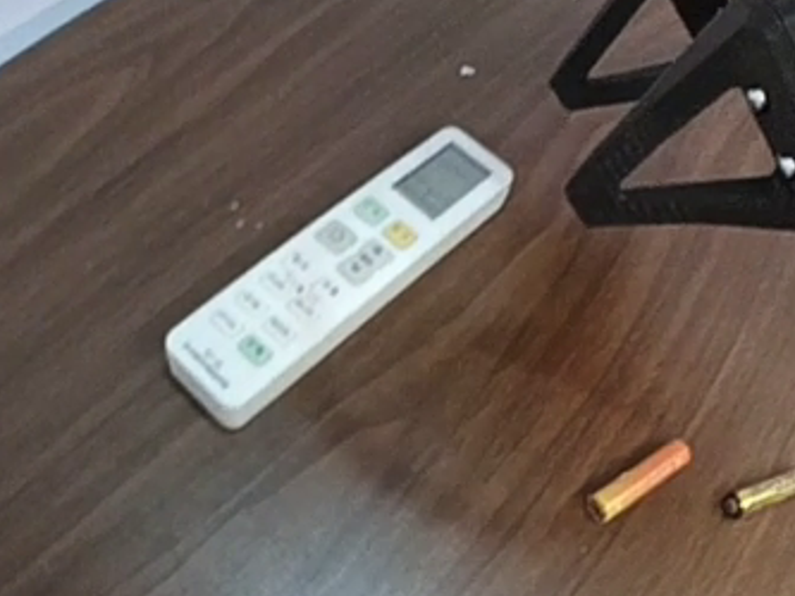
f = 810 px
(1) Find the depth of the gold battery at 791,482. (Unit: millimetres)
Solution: 261 mm.
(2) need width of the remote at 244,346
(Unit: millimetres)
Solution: 39 mm.
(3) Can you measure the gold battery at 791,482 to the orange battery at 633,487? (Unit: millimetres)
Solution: 70 mm.
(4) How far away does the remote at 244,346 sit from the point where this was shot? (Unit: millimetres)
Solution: 257 mm.
